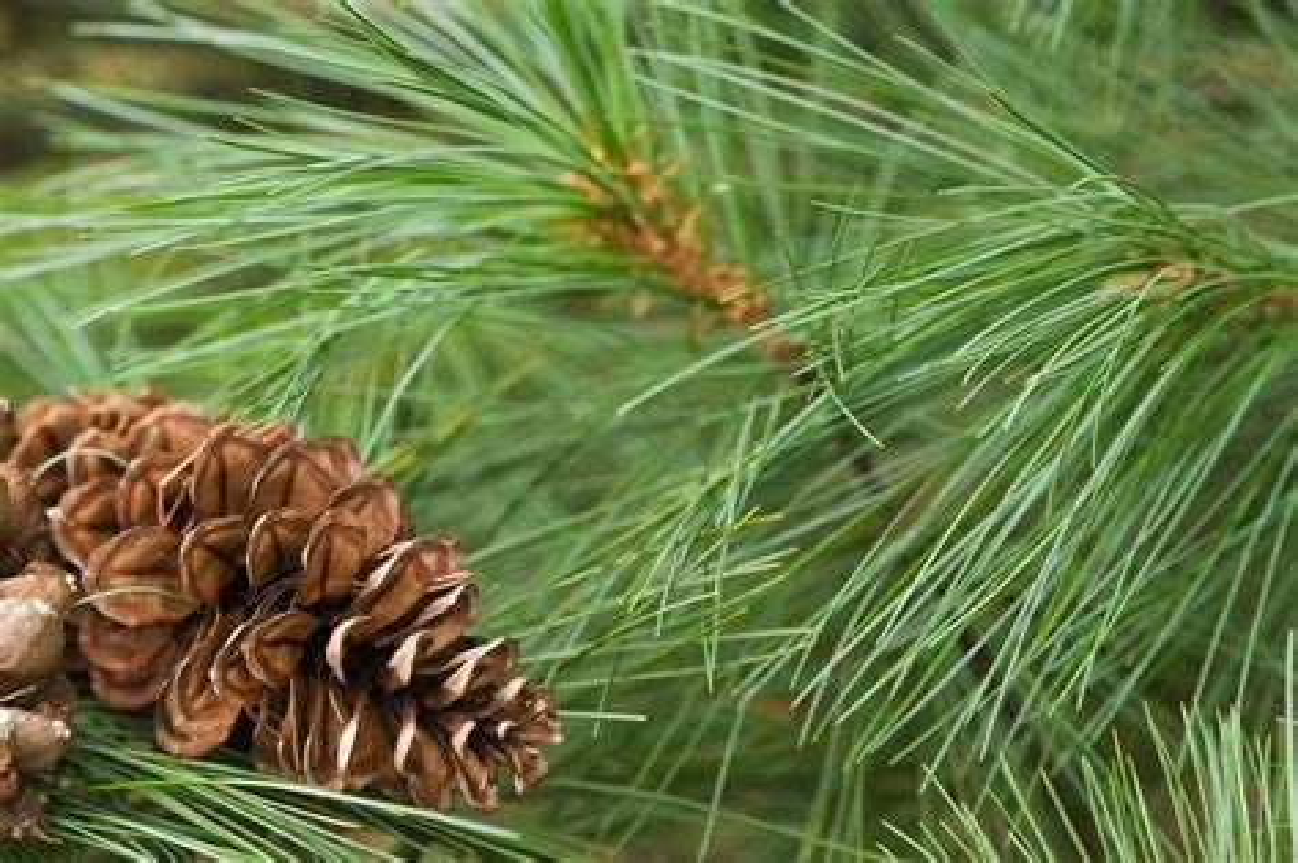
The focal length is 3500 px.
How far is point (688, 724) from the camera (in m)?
0.828
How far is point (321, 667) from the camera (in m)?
0.647
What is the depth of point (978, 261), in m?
0.673
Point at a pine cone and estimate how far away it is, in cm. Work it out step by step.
Location: (283, 609)
Opposite edges: (20, 434), (540, 773)
Span in the image = sqrt((540 - 20)^2 + (773 - 434)^2) = 621 px
True span ≈ 11.5 cm
Distance = focal length * true span / span in the image = 3500 * 11.5 / 621 = 64.8 cm
